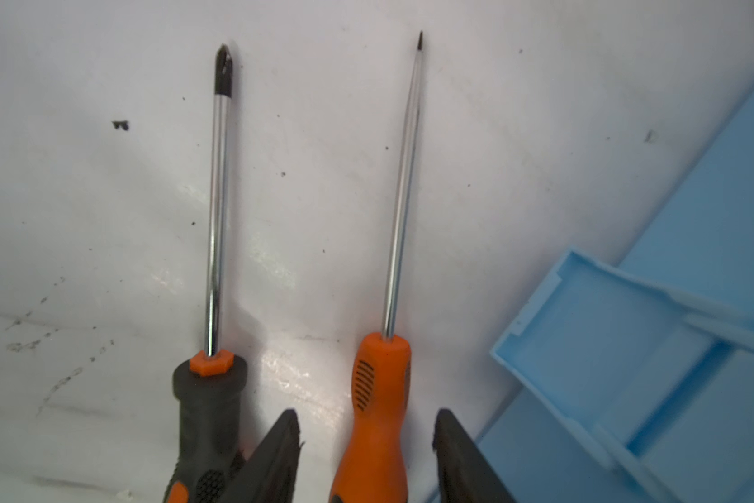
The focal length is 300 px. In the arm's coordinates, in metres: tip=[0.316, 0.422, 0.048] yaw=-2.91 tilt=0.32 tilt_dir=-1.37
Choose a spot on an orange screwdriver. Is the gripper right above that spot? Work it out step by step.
Orange screwdriver: pixel (368, 491)
Going straight down, the gripper lands at: (360, 401)
Offset right in the image ≈ 0.003 m
Offset up in the image ≈ -0.030 m
Image right, in the arm's axes = (cos(yaw), sin(yaw)) = (cos(-2.91), sin(-2.91)) = (-0.973, -0.230)
Image up, in the arm's axes = (-sin(yaw), cos(yaw)) = (0.230, -0.973)
Move = offset right * image right + offset up * image up = 0.003 * (-0.973, -0.230) + (-0.030) * (0.230, -0.973) = (-0.010, 0.028) m
Goal = tip + move = (0.316, 0.422) + (-0.010, 0.028) = (0.306, 0.450) m
Length of the move = sqrt((-0.010)^2 + 0.028^2) = 0.030 m
Lined up (within 0.02 m)? 0.030 >= 0.02, so no
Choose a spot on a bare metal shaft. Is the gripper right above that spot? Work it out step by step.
Bare metal shaft: pixel (413, 106)
Going straight down, the gripper lands at: (360, 401)
Offset right in the image ≈ 0.020 m
Offset up in the image ≈ 0.098 m
Image right, in the arm's axes = (cos(yaw), sin(yaw)) = (cos(-2.91), sin(-2.91)) = (-0.973, -0.230)
Image up, in the arm's axes = (-sin(yaw), cos(yaw)) = (0.230, -0.973)
Move = offset right * image right + offset up * image up = 0.020 * (-0.973, -0.230) + 0.098 * (0.230, -0.973) = (0.003, -0.100) m
Goal = tip + move = (0.316, 0.422) + (0.003, -0.100) = (0.319, 0.322) m
Length of the move = sqrt(0.003^2 + (-0.100)^2) = 0.100 m
Lined up (within 0.02 m)? 0.100 >= 0.02, so no
